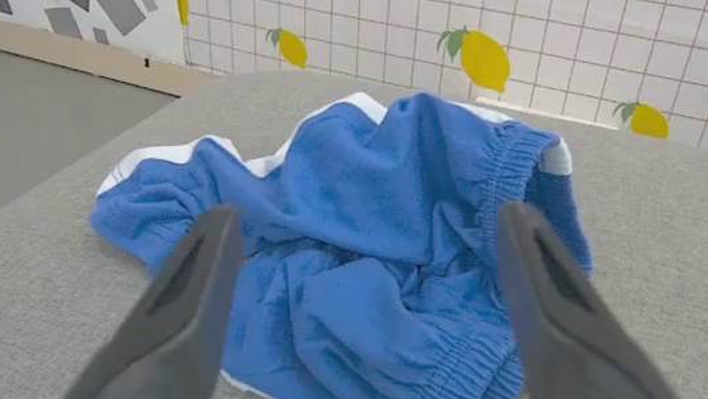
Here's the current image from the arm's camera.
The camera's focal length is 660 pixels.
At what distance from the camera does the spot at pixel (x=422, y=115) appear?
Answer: approximately 291 mm
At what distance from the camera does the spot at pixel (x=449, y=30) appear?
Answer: approximately 1014 mm
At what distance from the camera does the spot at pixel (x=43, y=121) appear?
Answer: approximately 1241 mm
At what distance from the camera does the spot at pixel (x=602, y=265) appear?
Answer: approximately 339 mm
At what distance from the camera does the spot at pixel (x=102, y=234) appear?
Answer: approximately 359 mm
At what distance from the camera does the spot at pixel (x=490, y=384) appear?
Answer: approximately 227 mm
